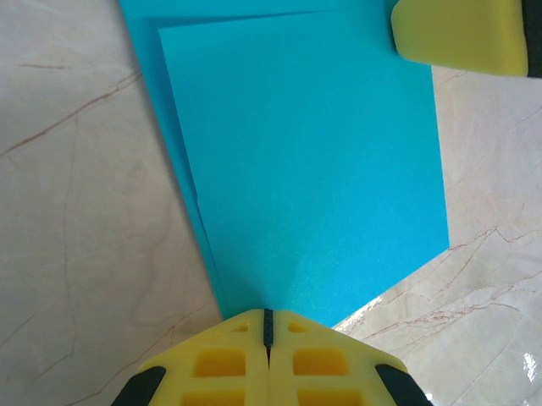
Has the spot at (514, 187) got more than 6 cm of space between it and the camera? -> Yes
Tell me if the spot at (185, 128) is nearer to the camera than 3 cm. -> No
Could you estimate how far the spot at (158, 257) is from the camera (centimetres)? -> 7.8 cm
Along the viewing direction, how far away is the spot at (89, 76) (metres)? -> 0.066 m
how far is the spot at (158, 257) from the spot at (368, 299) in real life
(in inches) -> 2.9 in
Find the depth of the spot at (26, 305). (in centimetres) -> 6.6 cm
